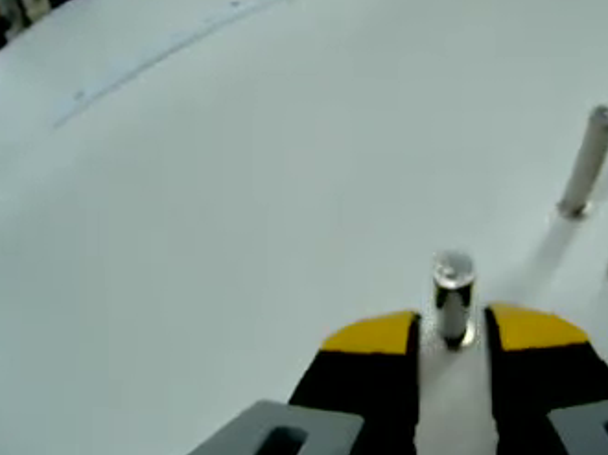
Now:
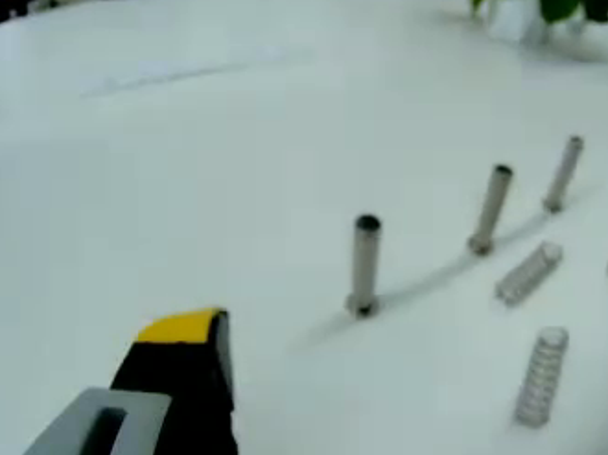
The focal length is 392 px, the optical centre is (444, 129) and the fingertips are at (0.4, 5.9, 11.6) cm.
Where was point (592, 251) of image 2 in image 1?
out of view
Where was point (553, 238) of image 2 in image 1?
out of view
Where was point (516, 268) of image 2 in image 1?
out of view
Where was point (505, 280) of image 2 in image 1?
out of view
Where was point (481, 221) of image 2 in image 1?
[576, 176]
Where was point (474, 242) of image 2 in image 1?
[567, 204]
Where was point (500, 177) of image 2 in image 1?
[600, 125]
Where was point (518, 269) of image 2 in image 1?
out of view
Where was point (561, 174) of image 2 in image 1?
out of view
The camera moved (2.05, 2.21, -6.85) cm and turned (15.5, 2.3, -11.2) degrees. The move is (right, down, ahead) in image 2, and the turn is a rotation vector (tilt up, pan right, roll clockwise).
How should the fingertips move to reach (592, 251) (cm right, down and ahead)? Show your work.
In image 1: out of view, so can't triangulate
Estimated depth ≈ 24.1 cm
Right of the camera ≈ 10.0 cm
Down from the camera ≈ 8.2 cm
Offset = (right, down, depth) - fingertips = (10.0, 8.2, 24.1) - (0.4, 5.9, 11.6) = (9.6, 2.3, 12.5) cm
Is that point where the fingertips would close? no
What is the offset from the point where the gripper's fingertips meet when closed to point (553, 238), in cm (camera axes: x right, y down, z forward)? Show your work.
In image 1: out of view, so can't triangulate
Estimated depth ≈ 24.9 cm
Right of the camera ≈ 7.4 cm
Down from the camera ≈ 7.4 cm
Offset = (right, down, depth) - fingertips = (7.4, 7.4, 24.9) - (0.4, 5.9, 11.6) = (7.0, 1.5, 13.3) cm
Is that point where the fingertips would close? no
